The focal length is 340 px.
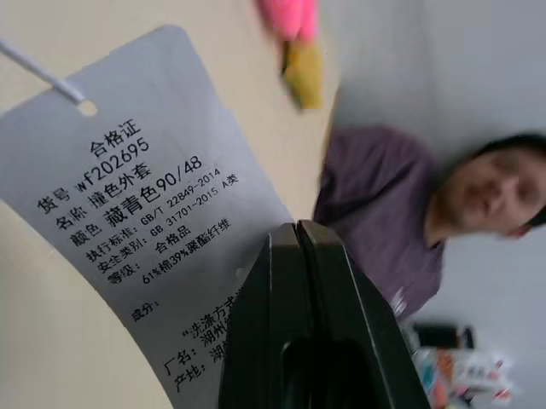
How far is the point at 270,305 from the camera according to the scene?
0.06 m

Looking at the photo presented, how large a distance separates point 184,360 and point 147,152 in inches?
2.21

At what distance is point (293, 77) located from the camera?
1.554 ft

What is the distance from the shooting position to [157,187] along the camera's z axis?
88 mm

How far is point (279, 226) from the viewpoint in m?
0.10

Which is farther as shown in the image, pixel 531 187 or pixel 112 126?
pixel 531 187

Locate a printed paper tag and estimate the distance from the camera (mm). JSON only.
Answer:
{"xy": [137, 205], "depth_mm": 87}

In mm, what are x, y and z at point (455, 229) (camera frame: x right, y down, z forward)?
(445, 61, 798)

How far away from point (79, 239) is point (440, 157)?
0.94m

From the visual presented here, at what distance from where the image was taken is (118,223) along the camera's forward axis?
86mm

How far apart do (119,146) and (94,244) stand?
0.085 ft

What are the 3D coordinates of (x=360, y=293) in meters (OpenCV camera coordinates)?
(0.018, 0.018, 0.067)

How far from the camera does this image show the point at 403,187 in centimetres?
77.1

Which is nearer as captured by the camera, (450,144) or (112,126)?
(112,126)

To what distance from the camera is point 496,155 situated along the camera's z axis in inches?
28.92

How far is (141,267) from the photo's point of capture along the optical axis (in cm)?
8.8

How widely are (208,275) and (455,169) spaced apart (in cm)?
87.1
